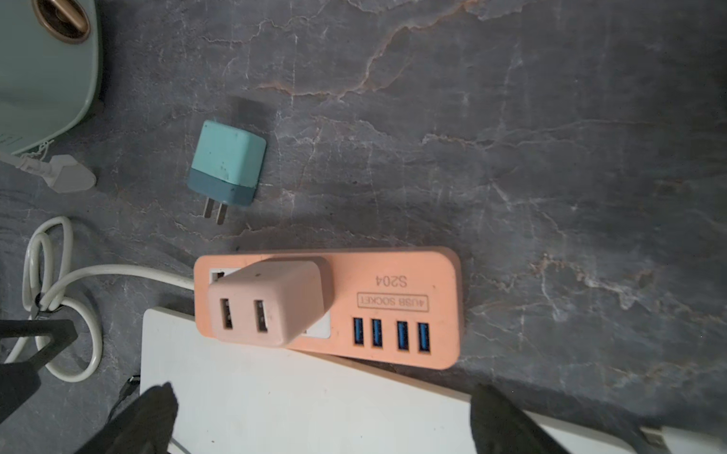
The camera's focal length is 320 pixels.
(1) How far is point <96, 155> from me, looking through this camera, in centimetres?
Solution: 27.9
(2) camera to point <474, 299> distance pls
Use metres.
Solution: 0.172
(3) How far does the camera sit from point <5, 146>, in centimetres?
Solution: 25.4
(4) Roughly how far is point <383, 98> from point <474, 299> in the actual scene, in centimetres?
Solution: 11.4
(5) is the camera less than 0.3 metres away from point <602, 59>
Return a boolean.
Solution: True
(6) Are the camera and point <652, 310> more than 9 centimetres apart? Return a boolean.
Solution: True
